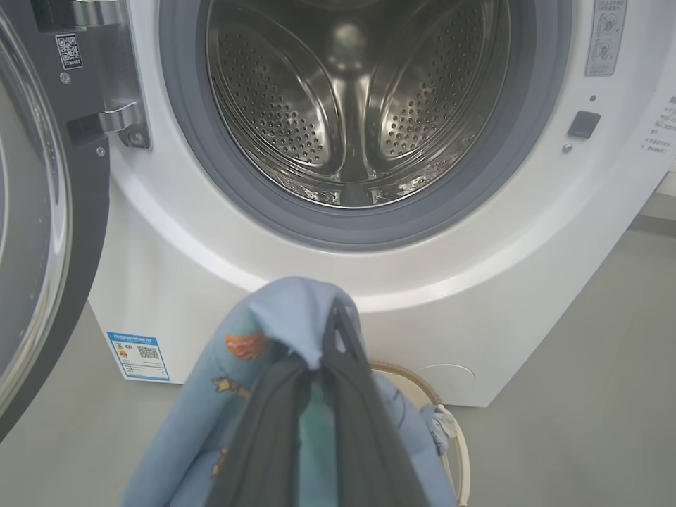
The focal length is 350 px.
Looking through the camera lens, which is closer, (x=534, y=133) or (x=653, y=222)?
(x=534, y=133)

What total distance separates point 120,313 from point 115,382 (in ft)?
0.603

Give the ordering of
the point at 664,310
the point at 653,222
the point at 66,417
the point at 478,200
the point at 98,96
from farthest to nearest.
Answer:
the point at 653,222 → the point at 664,310 → the point at 66,417 → the point at 478,200 → the point at 98,96

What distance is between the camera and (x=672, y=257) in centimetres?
109.0

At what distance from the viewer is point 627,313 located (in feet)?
2.767

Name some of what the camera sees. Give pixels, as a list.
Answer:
- drum (354, 105)
- cloth (269, 334)

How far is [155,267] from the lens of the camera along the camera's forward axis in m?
0.371

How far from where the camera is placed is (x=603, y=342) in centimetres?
75.5

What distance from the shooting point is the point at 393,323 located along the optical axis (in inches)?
17.43

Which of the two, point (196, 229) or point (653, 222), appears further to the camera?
point (653, 222)

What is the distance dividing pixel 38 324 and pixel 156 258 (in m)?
0.130

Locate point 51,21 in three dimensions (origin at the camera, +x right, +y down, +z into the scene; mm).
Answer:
(-181, -147, 202)

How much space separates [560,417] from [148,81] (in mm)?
744

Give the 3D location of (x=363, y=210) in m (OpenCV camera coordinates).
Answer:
(0.028, -0.048, 0.393)

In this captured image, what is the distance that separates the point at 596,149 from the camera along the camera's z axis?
1.031ft

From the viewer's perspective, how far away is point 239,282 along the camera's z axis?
39.1 centimetres

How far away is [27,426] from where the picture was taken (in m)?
0.455

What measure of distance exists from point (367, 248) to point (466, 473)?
0.825 feet
